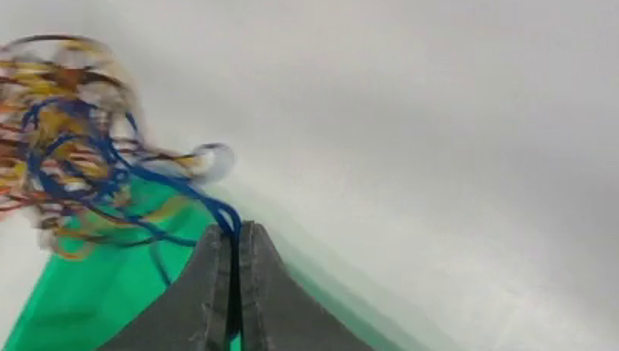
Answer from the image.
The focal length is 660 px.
Between point x=613, y=39 and point x=252, y=216, the one that lies farther from the camera is point x=252, y=216.
In the real scene, point x=252, y=216 and point x=613, y=39 are separated by 27.2cm, point to point.
Between point x=497, y=282 and point x=271, y=3, the one closer to the camera is point x=497, y=282.
In the real scene, point x=271, y=3 and point x=497, y=282 are separated by 26.4cm, point to point.
A straight line from point x=523, y=121 to point x=477, y=37 would be 6.4cm long.
Judging by eye, point x=475, y=31 is 44.8cm from the camera.
The camera sees point x=523, y=121 at a depth of 43.3cm.
In this image, the depth of point x=477, y=37 is roughly 44.8cm.
